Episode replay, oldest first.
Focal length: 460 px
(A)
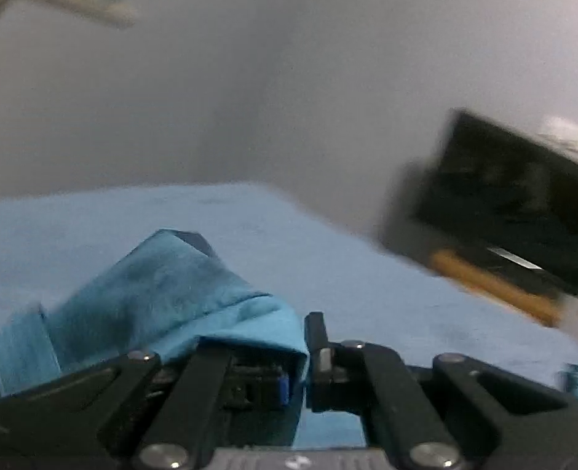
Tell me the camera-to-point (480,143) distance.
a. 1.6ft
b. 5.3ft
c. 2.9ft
b.
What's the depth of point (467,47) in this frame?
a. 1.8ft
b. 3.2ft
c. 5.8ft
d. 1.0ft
c.
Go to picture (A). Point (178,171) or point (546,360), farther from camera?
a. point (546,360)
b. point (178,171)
b.
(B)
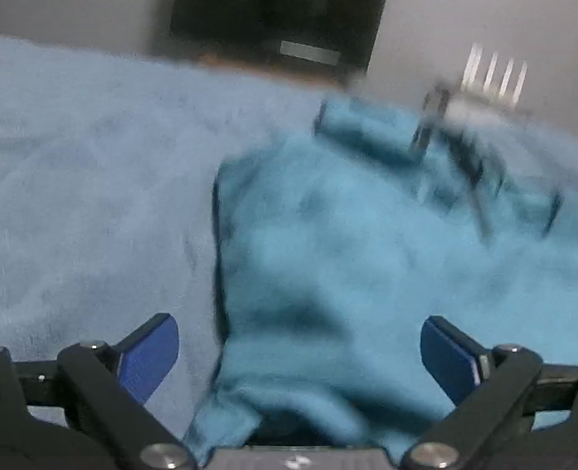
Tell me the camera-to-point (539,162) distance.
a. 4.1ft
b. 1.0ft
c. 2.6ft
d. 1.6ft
c.
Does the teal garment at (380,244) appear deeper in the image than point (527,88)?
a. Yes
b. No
b.
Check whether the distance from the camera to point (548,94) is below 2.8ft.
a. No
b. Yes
a.
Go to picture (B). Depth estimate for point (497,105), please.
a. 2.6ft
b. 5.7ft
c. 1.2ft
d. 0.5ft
b.
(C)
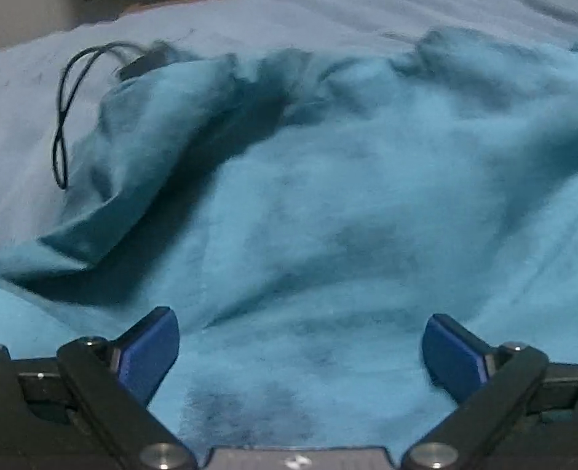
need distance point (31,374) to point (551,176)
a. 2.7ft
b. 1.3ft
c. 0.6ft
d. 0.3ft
c.
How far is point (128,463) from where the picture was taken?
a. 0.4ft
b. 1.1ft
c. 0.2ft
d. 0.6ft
c.
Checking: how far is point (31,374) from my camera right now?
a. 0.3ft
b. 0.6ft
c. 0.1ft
a.
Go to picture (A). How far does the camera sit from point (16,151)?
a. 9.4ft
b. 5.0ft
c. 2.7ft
b.
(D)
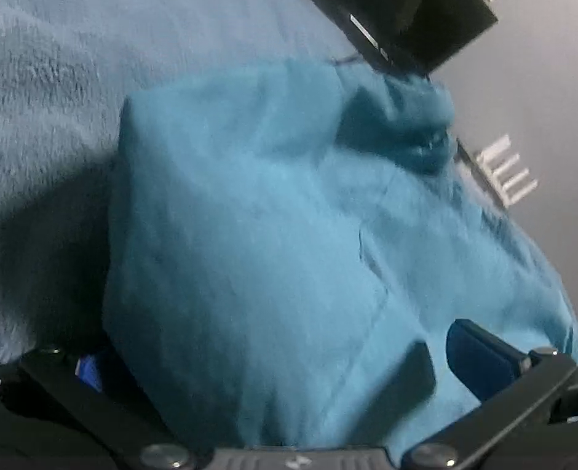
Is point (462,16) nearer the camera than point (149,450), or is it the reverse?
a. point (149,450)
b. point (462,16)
a.
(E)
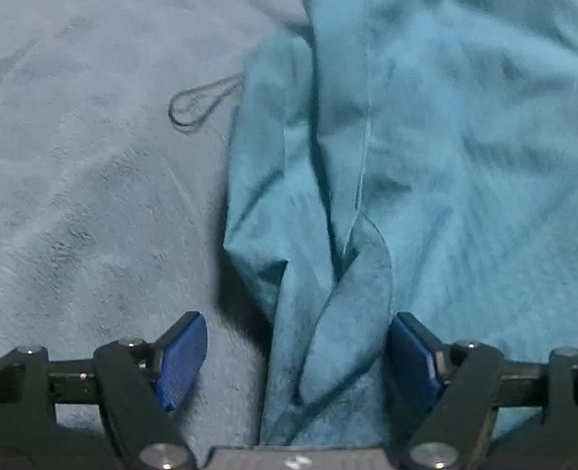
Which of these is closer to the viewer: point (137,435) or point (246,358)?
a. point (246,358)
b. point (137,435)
b.
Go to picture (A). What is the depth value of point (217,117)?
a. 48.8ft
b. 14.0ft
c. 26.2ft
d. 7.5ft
d.
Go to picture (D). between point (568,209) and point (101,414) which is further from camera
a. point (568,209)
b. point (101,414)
a.
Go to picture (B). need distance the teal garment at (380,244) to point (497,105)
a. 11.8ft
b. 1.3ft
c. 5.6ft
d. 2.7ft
c.
